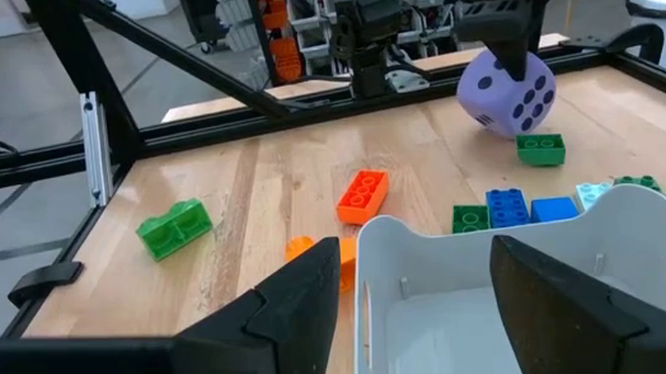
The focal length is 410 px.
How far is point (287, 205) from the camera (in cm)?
44.3
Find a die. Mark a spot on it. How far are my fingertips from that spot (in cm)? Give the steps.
Where the fingertips would meet: at (414, 251), depth ≈ 10.9 cm
Die: at (506, 92), depth ≈ 42.2 cm
Forward = object depth − fingertip depth = 42.2 − 10.9 = 31.3 cm
Right of the fingertips ≈ 12.5 cm
Down from the fingertips ≈ -11.0 cm
Total distance = √(forward² + right² + down²) = √(31.3² + 12.5² + (-11.0)²) = 35.5 cm
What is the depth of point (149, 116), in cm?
279.0
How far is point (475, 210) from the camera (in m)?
0.356
